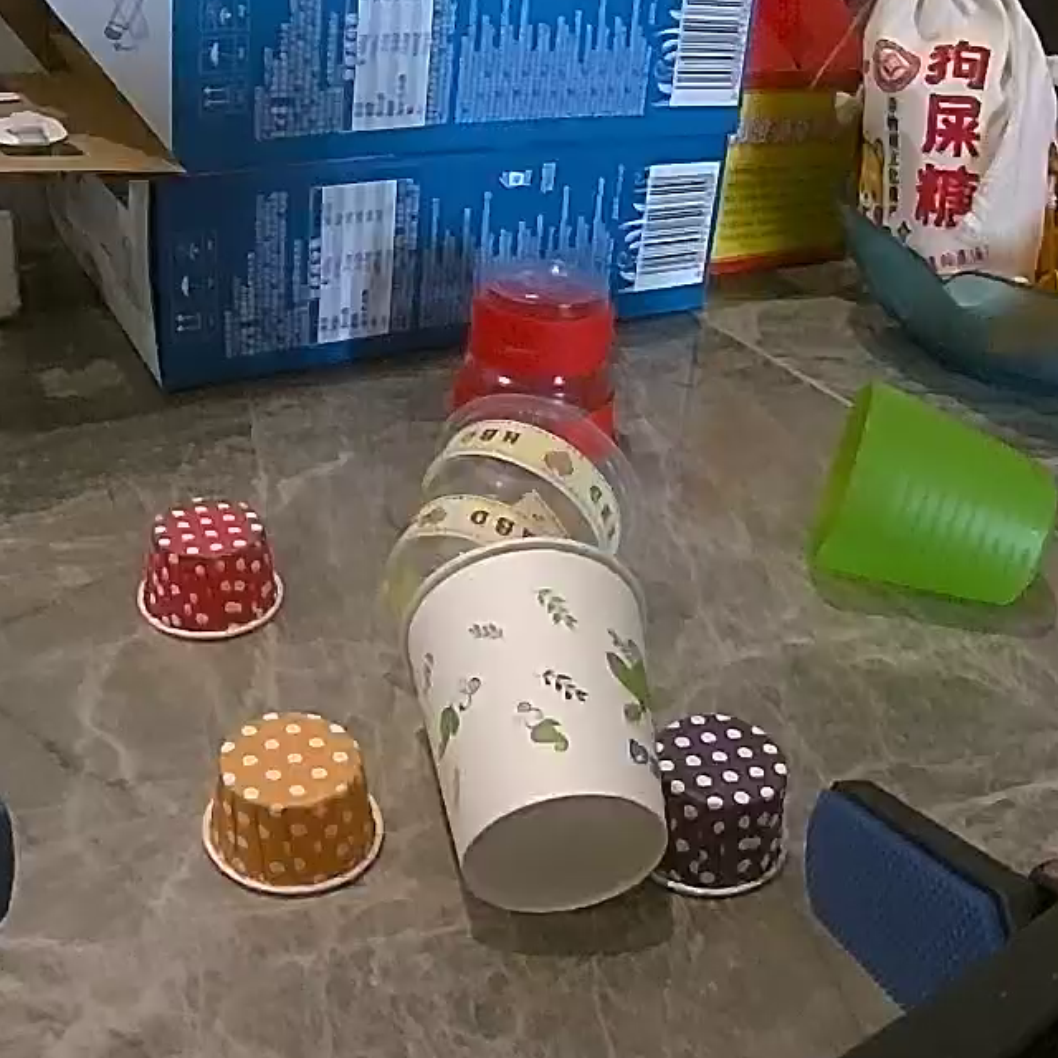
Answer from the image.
**Question:** Let's figure out how wide the white paper cup @ (521, 638) is.
**Answer:** About 5.7 cm

**Question:** What depth would a depth sensor at the camera report for the green plastic cup @ (924, 505)?
**Answer:** About 40.6 cm

**Question:** Can you estimate how long the white paper cup @ (521, 638) is?
**Answer:** About 9.7 cm

**Question:** Looking at this photo, is the white drawstring bag @ (962, 109) or the white paper cup @ (521, 638) farther from where the picture was taken?
**Answer:** The white drawstring bag

